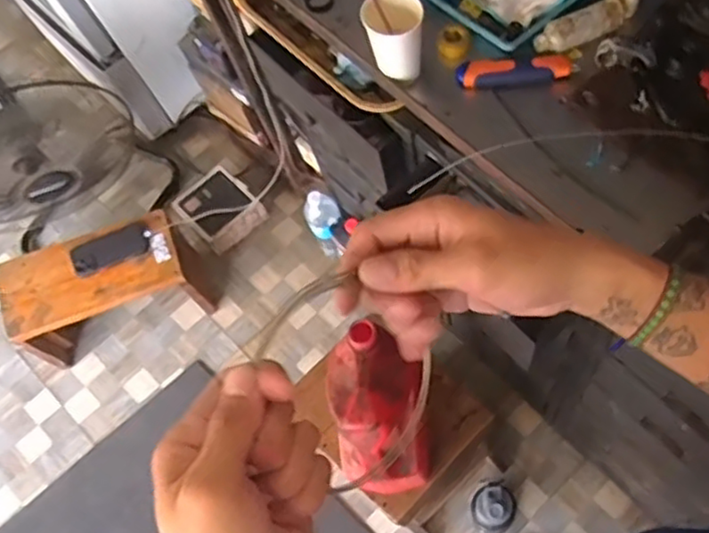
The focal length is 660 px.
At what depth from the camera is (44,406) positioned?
5.784ft

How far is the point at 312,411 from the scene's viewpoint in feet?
3.839

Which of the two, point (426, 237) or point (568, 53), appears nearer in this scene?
point (426, 237)

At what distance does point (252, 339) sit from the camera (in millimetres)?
1749

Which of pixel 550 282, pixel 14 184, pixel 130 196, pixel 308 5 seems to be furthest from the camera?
pixel 130 196

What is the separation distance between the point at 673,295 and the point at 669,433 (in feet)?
2.500

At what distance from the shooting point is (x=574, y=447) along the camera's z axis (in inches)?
56.43

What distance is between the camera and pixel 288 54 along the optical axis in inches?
42.16

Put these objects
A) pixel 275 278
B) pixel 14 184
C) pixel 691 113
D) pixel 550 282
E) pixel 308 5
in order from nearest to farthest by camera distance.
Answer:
pixel 550 282 → pixel 691 113 → pixel 308 5 → pixel 14 184 → pixel 275 278

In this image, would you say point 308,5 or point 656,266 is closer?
point 656,266

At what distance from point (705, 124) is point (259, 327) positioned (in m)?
1.227

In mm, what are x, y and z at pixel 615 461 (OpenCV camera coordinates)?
(545, 406, 1278)

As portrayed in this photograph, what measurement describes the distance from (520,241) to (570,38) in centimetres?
57.7

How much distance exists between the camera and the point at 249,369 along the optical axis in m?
0.349

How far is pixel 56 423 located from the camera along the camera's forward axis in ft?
5.714

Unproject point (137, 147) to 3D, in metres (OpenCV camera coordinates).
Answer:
(-0.584, -0.317, 1.991)

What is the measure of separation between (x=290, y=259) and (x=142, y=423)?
55.8 centimetres

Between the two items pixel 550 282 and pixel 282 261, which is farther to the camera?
pixel 282 261

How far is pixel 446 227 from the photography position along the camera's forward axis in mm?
377

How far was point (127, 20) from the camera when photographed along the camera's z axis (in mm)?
1742

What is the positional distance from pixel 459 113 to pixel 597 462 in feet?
3.098

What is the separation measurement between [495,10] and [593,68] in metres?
0.146

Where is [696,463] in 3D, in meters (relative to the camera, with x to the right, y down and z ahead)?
(0.567, 0.326, 0.993)
